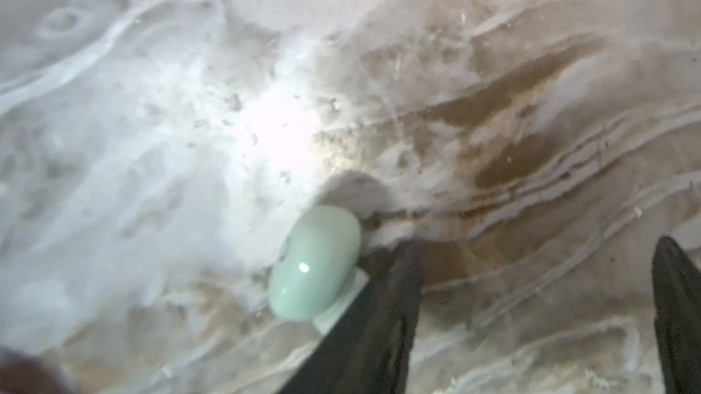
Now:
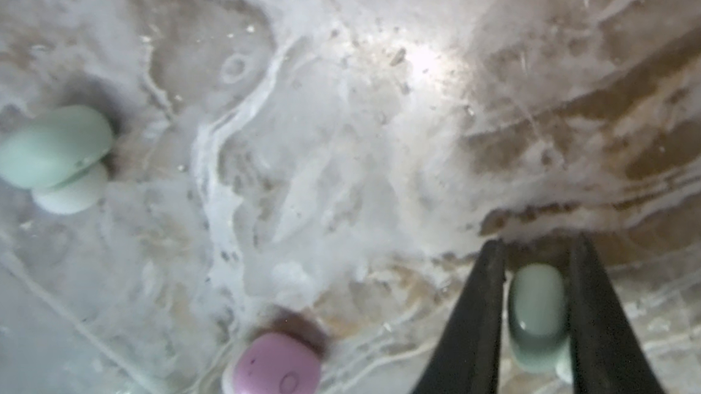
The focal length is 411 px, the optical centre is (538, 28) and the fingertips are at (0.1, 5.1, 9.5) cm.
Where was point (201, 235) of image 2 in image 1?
out of view
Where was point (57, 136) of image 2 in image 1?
out of view
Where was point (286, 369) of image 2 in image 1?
out of view
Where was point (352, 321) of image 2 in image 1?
[117, 365]
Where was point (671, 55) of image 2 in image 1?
[525, 75]
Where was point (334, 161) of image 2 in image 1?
[159, 147]
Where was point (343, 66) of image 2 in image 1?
[205, 40]
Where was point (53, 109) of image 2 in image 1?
out of view
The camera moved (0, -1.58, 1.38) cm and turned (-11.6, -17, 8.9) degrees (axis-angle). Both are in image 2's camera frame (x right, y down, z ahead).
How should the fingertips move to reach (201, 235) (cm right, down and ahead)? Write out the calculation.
Same point in image 1: out of view, so can't triangulate
Depth ~ 10.9 cm
Right of the camera ~ -9.0 cm
Down from the camera ~ 5.1 cm
Offset = (right, down, depth) - fingertips = (-9.0, 5.1, 10.9) - (0.1, 5.1, 9.5) = (-9.1, 0.0, 1.4) cm
Between the fingers? no
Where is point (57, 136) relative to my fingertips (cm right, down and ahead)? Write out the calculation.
Same point in image 1: out of view, so can't triangulate
Depth ~ 9.0 cm
Right of the camera ~ -10.6 cm
Down from the camera ~ 2.2 cm
Offset = (right, down, depth) - fingertips = (-10.6, 2.2, 9.0) - (0.1, 5.1, 9.5) = (-10.7, -2.9, -0.5) cm
Between the fingers? no
